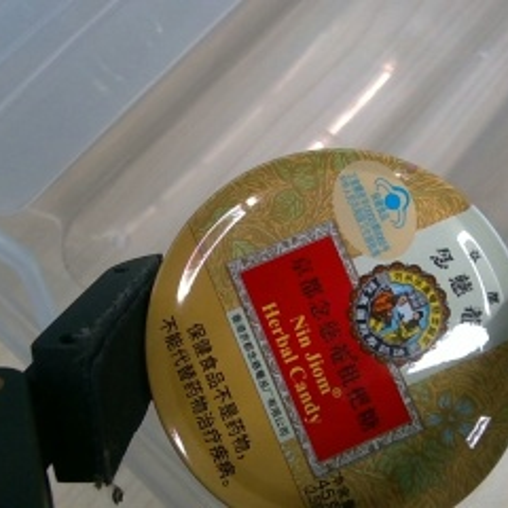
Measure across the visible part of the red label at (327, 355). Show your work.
Physical span ≈ 3.4 cm
Endpoints: (283, 254), (365, 440)
Apparent span = √((365 - 283)² + (440 - 254)²) = 203 px
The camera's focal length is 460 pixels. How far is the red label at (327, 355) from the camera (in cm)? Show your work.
Depth = focal length · physical span / apparent span = 460 · 3.4 / 203 = 7.7 cm
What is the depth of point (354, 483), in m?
0.076
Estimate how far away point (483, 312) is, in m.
0.079
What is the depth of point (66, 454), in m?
0.068
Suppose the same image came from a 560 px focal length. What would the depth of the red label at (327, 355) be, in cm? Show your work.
Depth = focal length · physical span / apparent span = 560 · 3.4 / 203 = 9.4 cm
